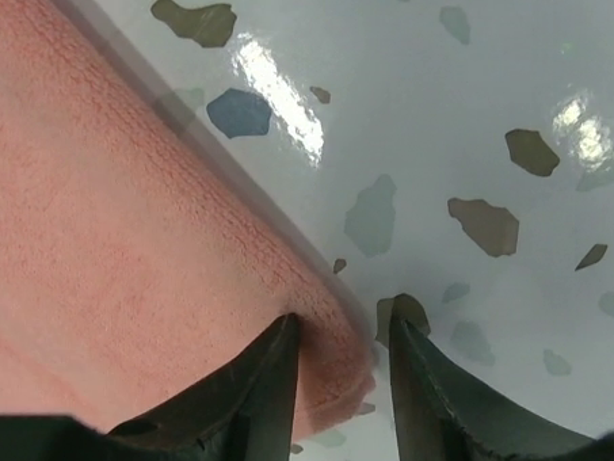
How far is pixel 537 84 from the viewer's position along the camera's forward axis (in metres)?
0.112

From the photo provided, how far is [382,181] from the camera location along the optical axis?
129 mm

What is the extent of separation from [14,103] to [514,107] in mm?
117

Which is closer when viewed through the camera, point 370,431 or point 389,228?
point 389,228

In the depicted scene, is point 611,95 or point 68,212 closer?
point 611,95

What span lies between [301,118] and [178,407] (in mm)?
73

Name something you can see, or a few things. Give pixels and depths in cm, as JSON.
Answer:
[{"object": "towel", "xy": [64, 243], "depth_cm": 15.0}]

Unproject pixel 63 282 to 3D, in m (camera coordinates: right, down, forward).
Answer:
(-0.069, 0.015, 0.156)

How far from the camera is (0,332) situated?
6.70 inches

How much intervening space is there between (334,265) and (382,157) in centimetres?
3.3

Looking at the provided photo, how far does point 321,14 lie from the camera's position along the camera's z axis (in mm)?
116

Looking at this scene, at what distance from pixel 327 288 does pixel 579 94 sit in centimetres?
7.8

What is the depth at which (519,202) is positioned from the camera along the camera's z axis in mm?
124

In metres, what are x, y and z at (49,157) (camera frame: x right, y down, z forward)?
(-0.064, -0.018, 0.139)

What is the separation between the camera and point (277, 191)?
0.137 m

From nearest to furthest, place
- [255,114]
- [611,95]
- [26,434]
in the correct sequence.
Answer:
[26,434] → [611,95] → [255,114]

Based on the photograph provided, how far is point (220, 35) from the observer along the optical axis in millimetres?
123

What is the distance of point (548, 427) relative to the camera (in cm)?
6.8
